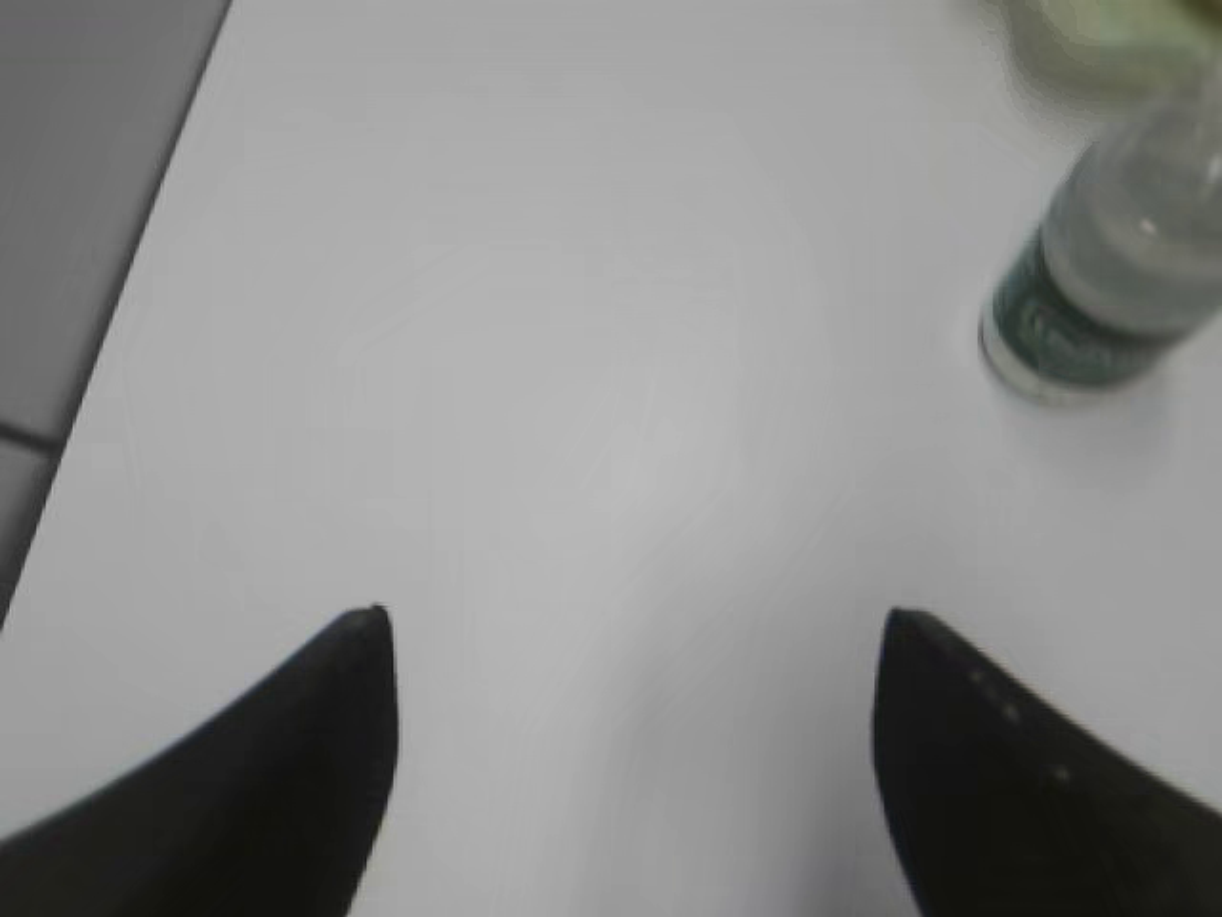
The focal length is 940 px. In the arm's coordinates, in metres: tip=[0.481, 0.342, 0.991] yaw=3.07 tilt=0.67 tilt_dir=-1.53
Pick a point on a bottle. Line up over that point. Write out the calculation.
Bottle: at (1117, 276)
Spot straight below the gripper: (674, 709)
Offset right in the picture ≈ 0.123 m
Offset up in the picture ≈ 0.114 m
Picture right, in the arm's axes = (cos(yaw), sin(yaw)) = (cos(3.07), sin(3.07)) = (-0.997, 0.072)
Picture up, in the arm's axes = (-sin(yaw), cos(yaw)) = (-0.072, -0.997)
Move = offset right × picture right + offset up × picture up = 0.123 × (-0.997, 0.072) + 0.114 × (-0.072, -0.997) = (-0.131, -0.105) m
Target = tip + move = (0.481, 0.342) + (-0.131, -0.105) = (0.350, 0.237) m
Length of the move = √((-0.131)² + (-0.105)²) = 0.168 m
Lined up to begin with (within 0.02 m)? 0.168 ≥ 0.02, so no
